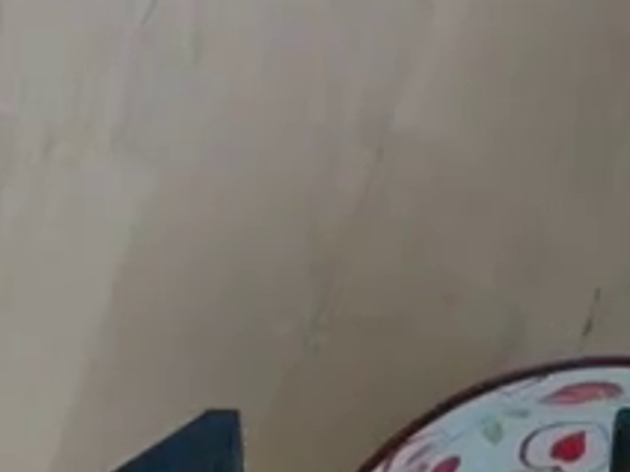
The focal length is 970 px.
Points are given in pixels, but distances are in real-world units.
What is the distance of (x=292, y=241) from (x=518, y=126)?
0.06 metres

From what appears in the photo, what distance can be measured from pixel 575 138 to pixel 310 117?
0.204ft

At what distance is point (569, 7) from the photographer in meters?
0.23

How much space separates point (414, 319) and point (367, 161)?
1.51 inches

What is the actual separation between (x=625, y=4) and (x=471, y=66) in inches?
1.54

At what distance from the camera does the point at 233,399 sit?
0.22m

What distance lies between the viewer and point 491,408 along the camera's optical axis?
187mm

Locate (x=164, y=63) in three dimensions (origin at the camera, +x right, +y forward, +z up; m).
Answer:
(-0.035, 0.226, 0.040)

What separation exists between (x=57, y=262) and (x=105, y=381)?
0.03 metres

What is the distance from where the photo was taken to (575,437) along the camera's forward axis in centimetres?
9.6

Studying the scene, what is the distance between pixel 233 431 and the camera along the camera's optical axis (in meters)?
0.10

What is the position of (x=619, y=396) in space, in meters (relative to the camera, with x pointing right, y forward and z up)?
(0.059, 0.184, -0.031)

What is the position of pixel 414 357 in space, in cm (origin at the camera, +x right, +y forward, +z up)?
(2.3, 22.5, -2.9)

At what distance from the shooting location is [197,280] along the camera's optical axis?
0.736ft

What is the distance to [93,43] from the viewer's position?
225 mm

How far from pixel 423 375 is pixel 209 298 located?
53 millimetres

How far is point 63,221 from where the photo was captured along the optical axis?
8.82 inches

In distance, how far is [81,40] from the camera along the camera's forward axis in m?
0.23
